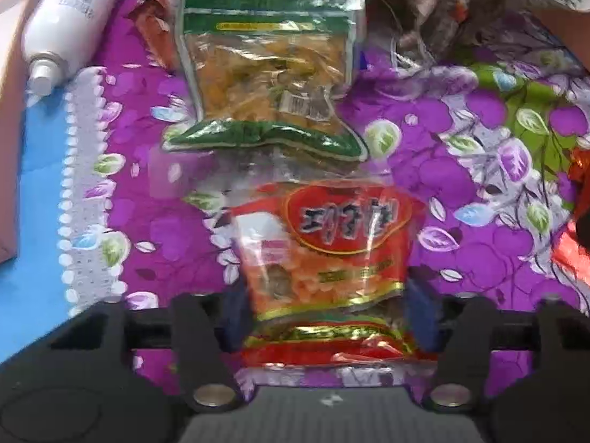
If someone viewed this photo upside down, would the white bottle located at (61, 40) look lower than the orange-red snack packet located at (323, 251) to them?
yes

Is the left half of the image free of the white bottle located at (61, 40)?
no

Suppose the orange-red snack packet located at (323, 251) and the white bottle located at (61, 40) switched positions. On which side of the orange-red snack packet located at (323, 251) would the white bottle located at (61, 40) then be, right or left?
right

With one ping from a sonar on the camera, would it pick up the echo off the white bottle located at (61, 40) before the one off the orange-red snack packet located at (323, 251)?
no

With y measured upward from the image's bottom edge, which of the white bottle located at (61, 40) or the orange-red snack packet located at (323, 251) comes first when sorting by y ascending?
the orange-red snack packet

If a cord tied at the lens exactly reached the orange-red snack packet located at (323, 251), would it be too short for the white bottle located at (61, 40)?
yes

